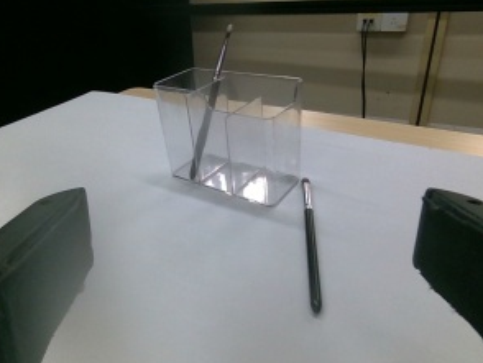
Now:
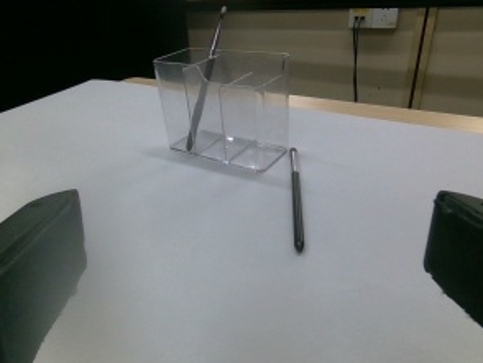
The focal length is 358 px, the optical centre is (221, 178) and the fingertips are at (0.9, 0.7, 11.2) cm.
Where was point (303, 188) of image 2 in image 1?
[316, 228]
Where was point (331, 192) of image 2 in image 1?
[347, 234]
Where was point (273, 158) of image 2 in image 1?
[284, 190]
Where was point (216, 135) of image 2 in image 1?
[221, 160]
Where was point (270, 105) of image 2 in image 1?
[280, 134]
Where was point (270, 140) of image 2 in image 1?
[280, 168]
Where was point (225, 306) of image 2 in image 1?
out of view
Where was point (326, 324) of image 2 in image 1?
out of view
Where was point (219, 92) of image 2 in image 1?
[225, 119]
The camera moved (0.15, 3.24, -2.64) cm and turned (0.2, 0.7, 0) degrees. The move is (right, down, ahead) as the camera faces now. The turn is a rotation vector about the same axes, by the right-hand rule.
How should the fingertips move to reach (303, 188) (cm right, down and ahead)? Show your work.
Match in image 1: (316, 228)
Lens distortion: small
With the camera's turn undone = (316, 228) rotated by (-0.2, -0.7, 0) degrees = (311, 229)
Shift in y = 229 − 188 = 41 px
Pixels from centre = 229 − 178 = 51 px
Depth = (focal length × move down − pixels from centre × move ahead) / shift = (358 × 3.24 − 51 × (-2.64)) / 41 = (1159.92 − (-134.64)) / 41 = 1294.56 / 41 = 31.6 cm
Right of the camera = (x − centre x) × depth / focal length = (303 − 221) × 31.6 / 358 = 7.2 cm
Down from the camera = (y − centre y) × depth / focal length = (188 − 178) × 31.6 / 358 = 0.9 cm
From the fingertips = (right, down, depth) − fingertips = (7.2, 0.9, 31.6) − (0.9, 0.7, 11.2) = (6.3, 0.2, 20.4) cm
Between the fingers? no
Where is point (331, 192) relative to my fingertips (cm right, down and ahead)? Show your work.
Match in image 1: (347, 234)
Lens distortion: small
With the camera's turn undone = (347, 234) rotated by (-0.2, -0.7, 0) degrees = (342, 235)
Shift in y = 235 − 192 = 43 px
Pixels from centre = 235 − 178 = 57 px
Depth = (focal length × move down − pixels from centre × move ahead) / shift = (358 × 3.24 − 57 × (-2.64)) / 43 = (1159.92 − (-150.48)) / 43 = 1310.4 / 43 = 30.5 cm
Right of the camera = (x − centre x) × depth / focal length = (331 − 221) × 30.5 / 358 = 9.4 cm
Down from the camera = (y − centre y) × depth / focal length = (192 − 178) × 30.5 / 358 = 1.2 cm
From the fingertips = (right, down, depth) − fingertips = (9.4, 1.2, 30.5) − (0.9, 0.7, 11.2) = (8.5, 0.5, 19.3) cm
Between the fingers? no
